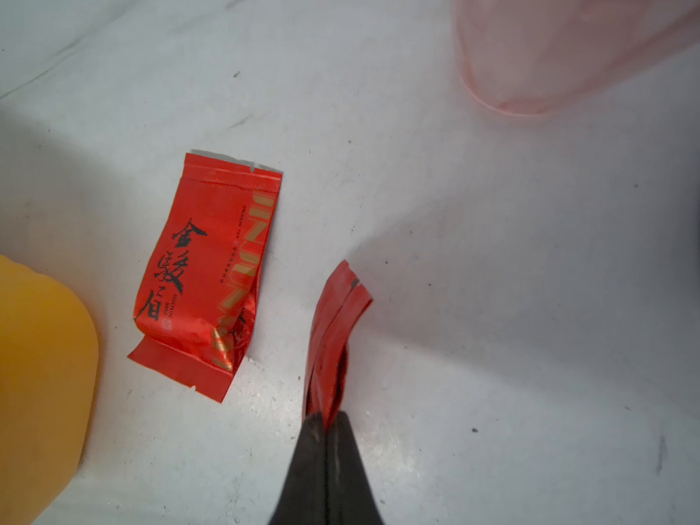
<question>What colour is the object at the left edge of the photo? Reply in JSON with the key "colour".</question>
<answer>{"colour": "yellow"}</answer>
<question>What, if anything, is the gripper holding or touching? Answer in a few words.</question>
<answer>a red packet</answer>
<question>How far is the pink translucent cup at <553, 54> to the spot at <491, 372>? I need it in cm. A rough figure will do. Write numbers in words.</question>
<answer>eleven centimetres</answer>
<question>i need the depth for the red tea bag at <208, 273>
I need it in cm. A rough figure will do. Write numbers in words.</question>
<answer>thirteen centimetres</answer>
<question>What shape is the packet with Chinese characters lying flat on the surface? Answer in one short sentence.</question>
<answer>It is roughly rectangular.</answer>
<question>From where this photo was taken, how far away is the pink translucent cup at <553, 54>? I need it in cm. A rough figure will do. Write numbers in words.</question>
<answer>eleven centimetres</answer>
<question>What's the camera's distance to the spot at <491, 372>? I need it in cm. A rough figure will do. Write numbers in words.</question>
<answer>thirteen centimetres</answer>
